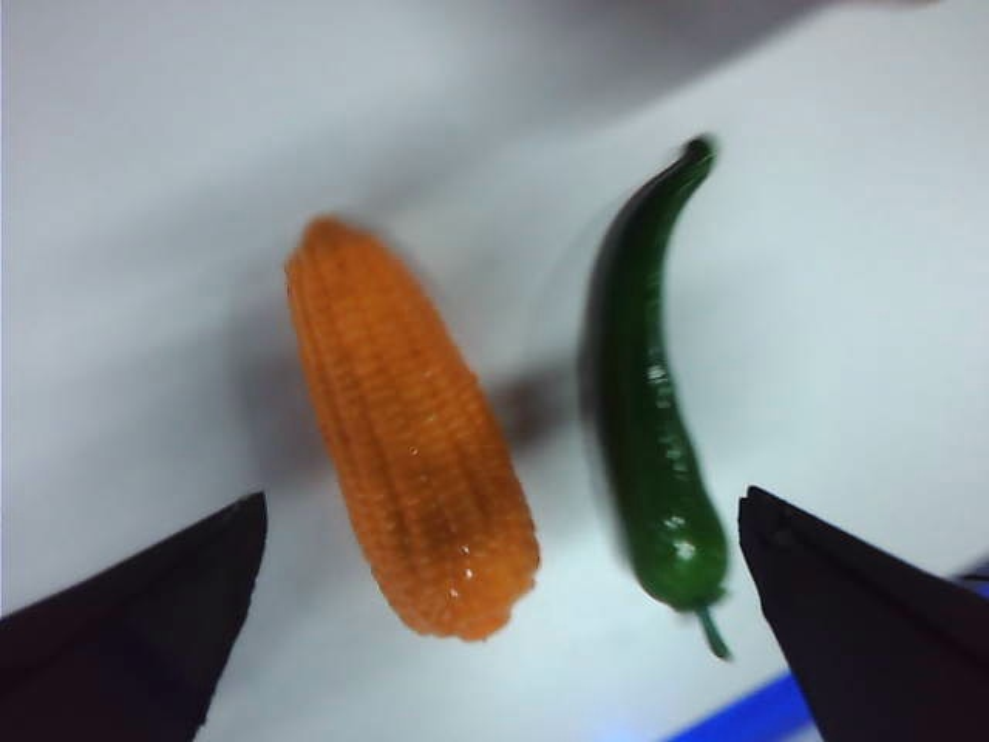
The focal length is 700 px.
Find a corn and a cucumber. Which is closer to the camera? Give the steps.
Corn: at (413, 433), depth ≈ 18.8 cm
Cucumber: at (651, 401), depth ≈ 22.2 cm
Depths: 18.8 < 22.2
Closer: corn
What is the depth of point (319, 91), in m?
0.257
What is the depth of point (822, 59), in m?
0.259
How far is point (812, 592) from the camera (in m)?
0.108
